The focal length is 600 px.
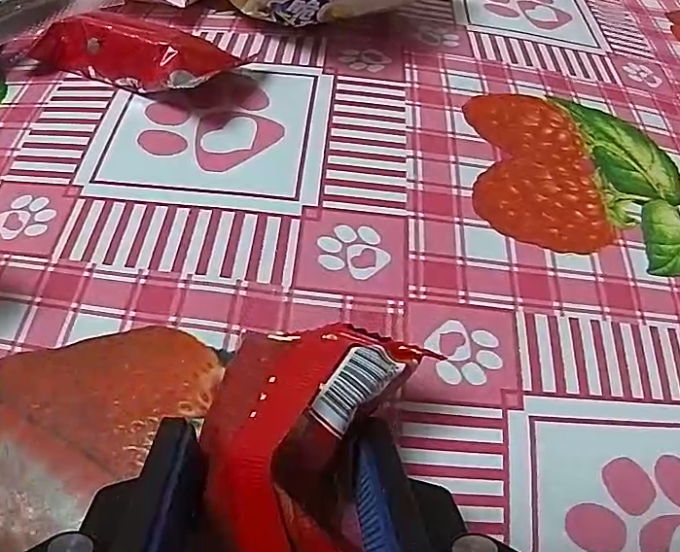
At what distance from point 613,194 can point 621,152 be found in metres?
0.026

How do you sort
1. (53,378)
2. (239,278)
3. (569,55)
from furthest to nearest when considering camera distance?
1. (569,55)
2. (239,278)
3. (53,378)

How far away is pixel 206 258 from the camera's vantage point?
15.7 cm

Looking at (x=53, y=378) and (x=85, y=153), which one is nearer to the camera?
(x=53, y=378)

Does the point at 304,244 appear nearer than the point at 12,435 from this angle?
No

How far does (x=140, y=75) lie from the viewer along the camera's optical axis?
190mm

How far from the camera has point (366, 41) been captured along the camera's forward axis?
0.229 metres

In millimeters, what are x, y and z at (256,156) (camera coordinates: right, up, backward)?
(-25, 37, -182)

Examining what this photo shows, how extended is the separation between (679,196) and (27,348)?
212 millimetres

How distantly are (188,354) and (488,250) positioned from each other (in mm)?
87

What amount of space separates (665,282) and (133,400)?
0.155 meters

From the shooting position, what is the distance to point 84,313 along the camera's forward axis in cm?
14.3

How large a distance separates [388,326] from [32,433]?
0.090 meters

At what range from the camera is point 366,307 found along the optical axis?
153 mm

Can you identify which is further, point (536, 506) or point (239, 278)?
point (239, 278)

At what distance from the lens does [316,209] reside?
0.171 meters

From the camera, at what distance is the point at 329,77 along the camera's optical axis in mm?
209

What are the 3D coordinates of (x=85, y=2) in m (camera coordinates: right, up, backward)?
(-0.102, 0.114, -0.213)

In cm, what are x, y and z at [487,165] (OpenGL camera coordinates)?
(4.8, 3.5, -18.8)

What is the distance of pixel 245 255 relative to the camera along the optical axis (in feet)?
0.522

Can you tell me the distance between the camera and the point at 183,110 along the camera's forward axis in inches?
7.58

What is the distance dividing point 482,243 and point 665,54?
0.180m

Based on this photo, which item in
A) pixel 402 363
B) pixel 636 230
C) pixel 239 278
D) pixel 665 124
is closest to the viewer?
pixel 402 363
